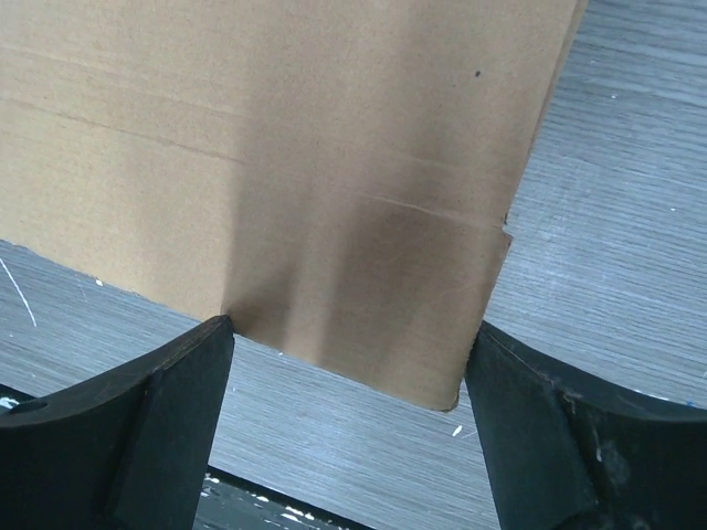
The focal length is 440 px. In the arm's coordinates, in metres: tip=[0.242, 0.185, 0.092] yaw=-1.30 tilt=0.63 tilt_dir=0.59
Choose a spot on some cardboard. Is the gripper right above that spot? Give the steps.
Cardboard: at (301, 168)
Spot straight below the gripper: (341, 321)
Gap right in the image ≈ -0.008 m
Gap up in the image ≈ 0.052 m
Image right, in the arm's axes = (cos(yaw), sin(yaw)) = (cos(-1.30), sin(-1.30)) = (0.267, -0.964)
Image up, in the arm's axes = (-sin(yaw), cos(yaw)) = (0.964, 0.267)
Move = gap right · image right + gap up · image up = -0.008 · (0.267, -0.964) + 0.052 · (0.964, 0.267) = (0.048, 0.022) m
Goal = tip + move = (0.242, 0.185) + (0.048, 0.022) = (0.290, 0.207) m
Length of the move = √(0.048² + 0.022²) = 0.053 m
Lined up (within 0.02 m)? 0.053 ≥ 0.02, so no
